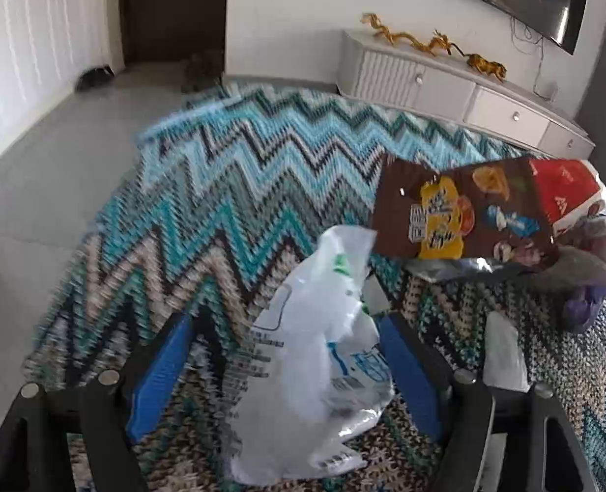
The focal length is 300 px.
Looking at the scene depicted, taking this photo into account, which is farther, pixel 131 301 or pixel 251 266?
pixel 251 266

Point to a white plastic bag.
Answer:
[316,370]

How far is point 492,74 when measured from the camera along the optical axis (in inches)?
46.93

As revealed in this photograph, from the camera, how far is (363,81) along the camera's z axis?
3.808 ft

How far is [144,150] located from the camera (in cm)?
21.9

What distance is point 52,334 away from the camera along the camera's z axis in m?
0.115

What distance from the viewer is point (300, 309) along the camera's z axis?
0.106 meters

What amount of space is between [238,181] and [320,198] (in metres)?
0.061

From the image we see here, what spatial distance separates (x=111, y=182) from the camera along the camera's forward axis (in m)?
0.899

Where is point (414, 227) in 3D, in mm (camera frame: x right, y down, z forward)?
(70, -11, 181)

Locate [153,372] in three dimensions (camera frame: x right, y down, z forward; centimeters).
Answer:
(-4.2, 3.7, 7.3)

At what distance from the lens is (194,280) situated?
0.509ft

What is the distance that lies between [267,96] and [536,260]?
308mm

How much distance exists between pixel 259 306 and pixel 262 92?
0.270 m

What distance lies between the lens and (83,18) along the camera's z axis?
3.839 ft

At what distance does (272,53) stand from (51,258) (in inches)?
53.40

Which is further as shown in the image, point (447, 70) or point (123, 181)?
point (447, 70)
